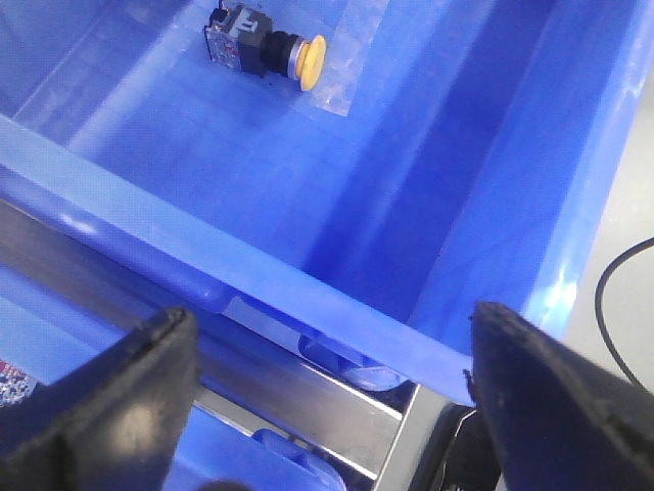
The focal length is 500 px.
[request] How far is the box located at [307, 297] from me, looking through this camera? Round it. Say it as you would aloud.
[reply] Seventeen centimetres
[request] The spot at [141, 36] farther than the spot at [372, 425] by? Round it. Say it as you would aloud.
[reply] Ten centimetres
[request] At what distance from the camera does the spot at [609, 137] appear? Round it. Say it as you would aloud.
[reply] Nineteen centimetres
[request] Quick one: depth of the spot at [369, 57]? Round it. Say it as you would aloud.
[reply] Thirty-eight centimetres
[request] Which is farther away in this picture, the spot at [56, 296] or the spot at [451, 318]?
[reply] The spot at [451, 318]
[request] Range to the spot at [524, 221]? Round it. Say it as you would aloud.
[reply] Twenty-one centimetres
